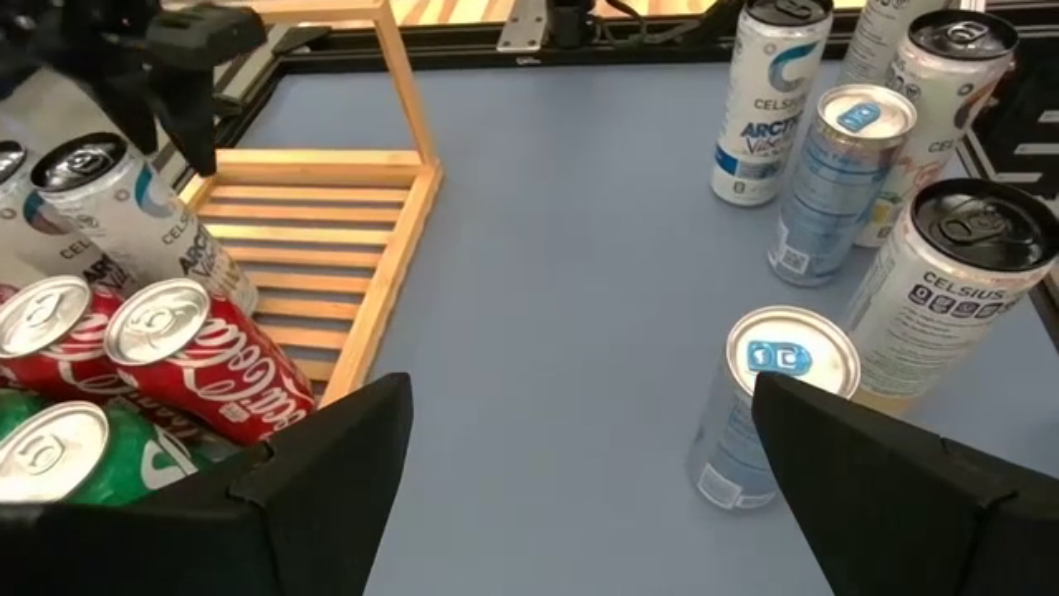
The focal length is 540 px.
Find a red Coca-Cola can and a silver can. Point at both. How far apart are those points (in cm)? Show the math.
Red Coca-Cola can: pixel (189, 350), depth ~ 26.7 cm
Silver can: pixel (96, 181), depth ~ 29.4 cm
Gap in the image plane ~ 11.5 cm
Depth gap = 29.4 - 26.7 = 2.7 cm
Total distance = sqrt(gap in the image plane**2 + depth gap**2) = sqrt(11.5**2 + 2.7**2) = 11.8 cm
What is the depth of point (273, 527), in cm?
6.1
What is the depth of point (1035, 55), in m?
0.568
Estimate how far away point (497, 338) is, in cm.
39.9
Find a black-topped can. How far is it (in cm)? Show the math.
Location: (968, 254)
Edges: (887, 240), (982, 335)
Apparent size = sqrt((982 - 887)**2 + (335 - 240)**2) = 134 px
True size ~ 5.9 cm
Distance from the camera = focal length * true size / apparent size = 540 * 5.9 / 134 = 23.8 cm
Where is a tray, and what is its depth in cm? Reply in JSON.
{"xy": [315, 214], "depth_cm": 49.3}
